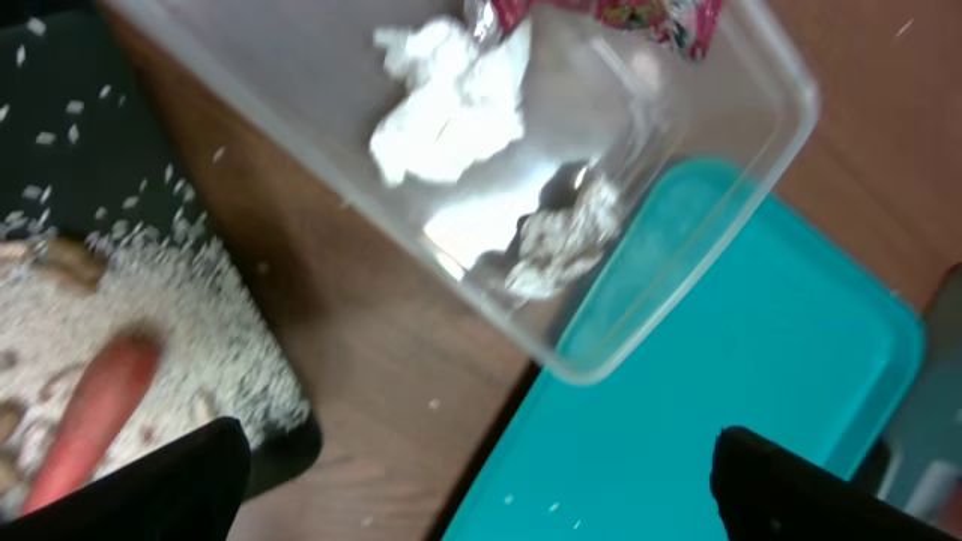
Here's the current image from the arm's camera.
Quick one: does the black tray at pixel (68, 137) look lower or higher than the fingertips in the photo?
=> The black tray at pixel (68, 137) is higher in the photo.
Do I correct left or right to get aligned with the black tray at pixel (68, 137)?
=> My answer: left.
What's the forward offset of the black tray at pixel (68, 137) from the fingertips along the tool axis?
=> I'd say 18 cm.
